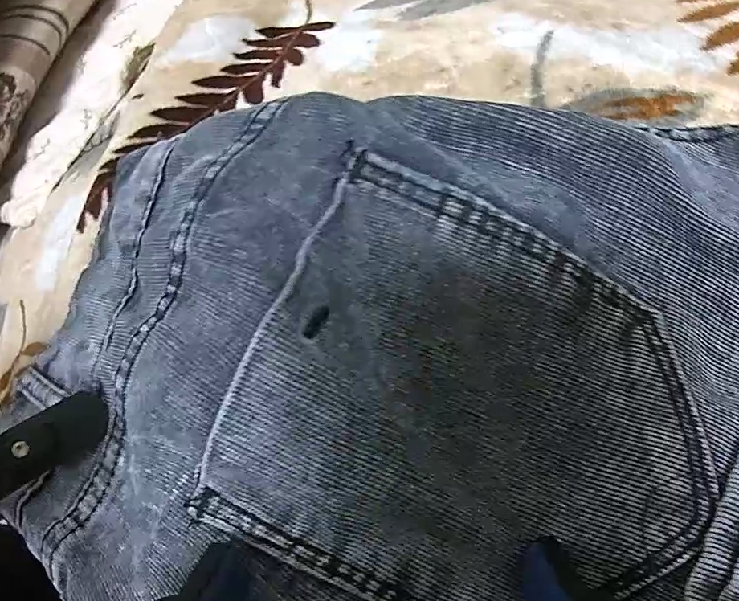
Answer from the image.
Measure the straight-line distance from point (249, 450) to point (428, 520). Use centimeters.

4.6 centimetres

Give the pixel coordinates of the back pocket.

(448, 397)

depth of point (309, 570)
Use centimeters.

10.1 centimetres

